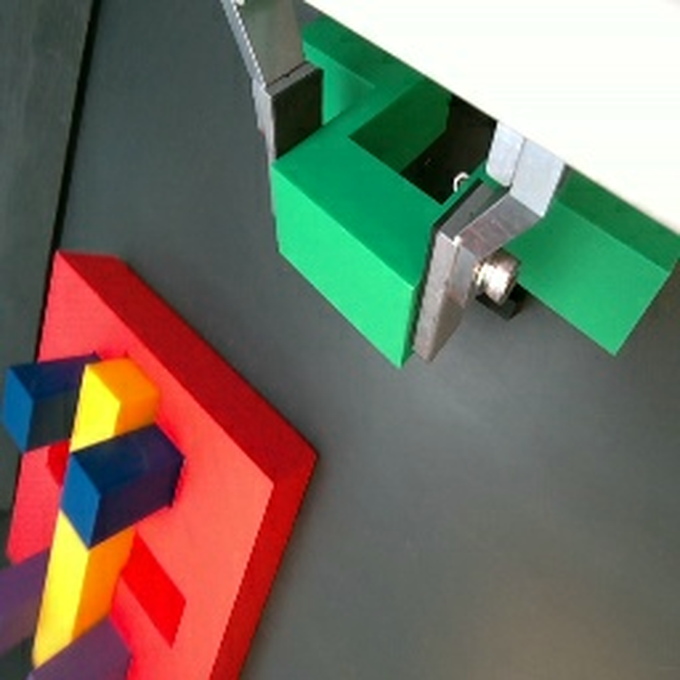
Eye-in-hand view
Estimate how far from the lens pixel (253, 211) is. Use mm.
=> approximately 295 mm
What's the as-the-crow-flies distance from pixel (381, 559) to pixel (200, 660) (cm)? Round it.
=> approximately 13 cm
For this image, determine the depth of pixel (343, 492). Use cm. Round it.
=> approximately 27 cm
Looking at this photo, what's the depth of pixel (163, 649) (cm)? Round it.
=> approximately 29 cm
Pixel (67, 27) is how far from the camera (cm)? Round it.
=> approximately 35 cm
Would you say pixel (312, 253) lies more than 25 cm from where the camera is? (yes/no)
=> no
